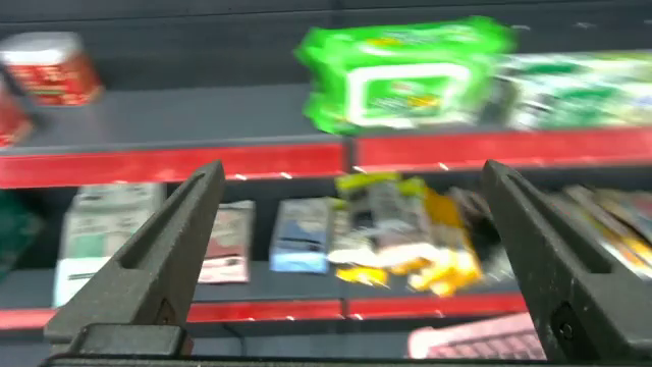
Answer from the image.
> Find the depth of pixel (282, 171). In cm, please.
40.8cm
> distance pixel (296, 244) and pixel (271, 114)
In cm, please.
39.1cm
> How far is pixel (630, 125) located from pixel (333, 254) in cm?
54.5cm
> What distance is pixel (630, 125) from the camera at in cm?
42.2cm
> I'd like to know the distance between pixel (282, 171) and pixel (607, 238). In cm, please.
89.8cm
